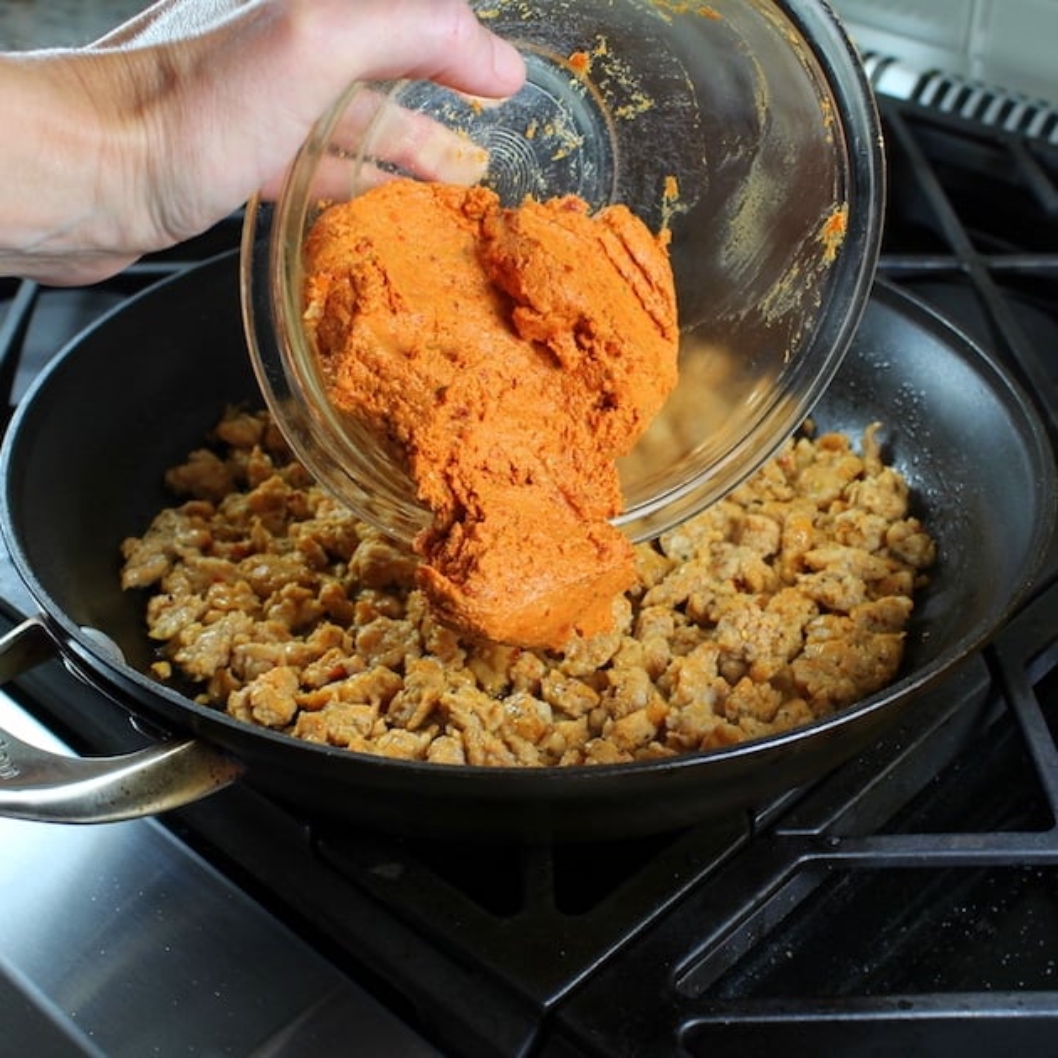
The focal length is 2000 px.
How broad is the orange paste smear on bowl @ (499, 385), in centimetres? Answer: 8.8cm
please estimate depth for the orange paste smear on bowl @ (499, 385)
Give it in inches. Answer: 21.2in
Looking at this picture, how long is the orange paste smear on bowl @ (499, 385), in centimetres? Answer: 12.6cm
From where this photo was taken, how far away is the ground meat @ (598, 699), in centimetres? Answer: 56.8cm
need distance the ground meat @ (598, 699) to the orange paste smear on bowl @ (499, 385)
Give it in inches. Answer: 3.8in
